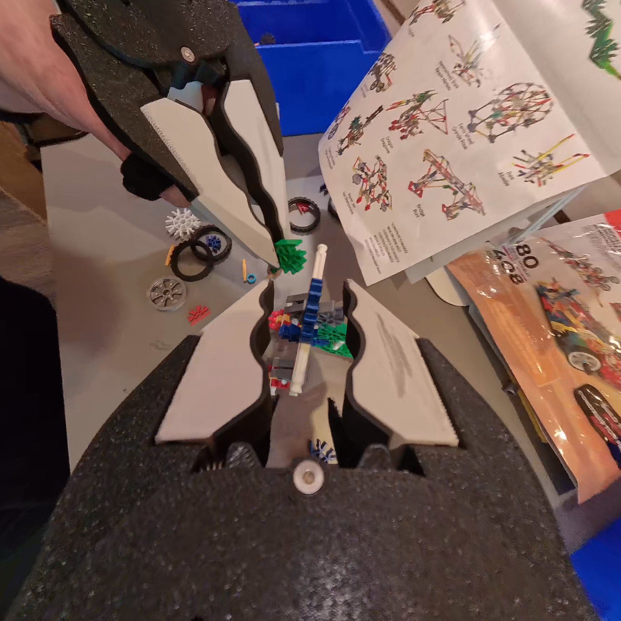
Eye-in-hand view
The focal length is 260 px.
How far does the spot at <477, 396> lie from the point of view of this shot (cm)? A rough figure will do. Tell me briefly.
It's roughly 7 cm from the lens.

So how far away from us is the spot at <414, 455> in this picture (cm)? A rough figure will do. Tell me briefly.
Its depth is about 6 cm.

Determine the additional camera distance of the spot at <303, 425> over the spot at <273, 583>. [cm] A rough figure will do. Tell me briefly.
Roughly 20 cm farther from the camera.

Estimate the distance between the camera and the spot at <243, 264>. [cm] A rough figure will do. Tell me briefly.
28 cm, roughly.

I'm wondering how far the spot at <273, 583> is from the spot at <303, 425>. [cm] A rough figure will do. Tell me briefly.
Best guess: 21 cm.

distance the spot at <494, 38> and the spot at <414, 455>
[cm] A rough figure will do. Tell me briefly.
Approximately 25 cm.

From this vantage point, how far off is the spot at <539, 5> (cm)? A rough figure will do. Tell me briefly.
16 cm, roughly.

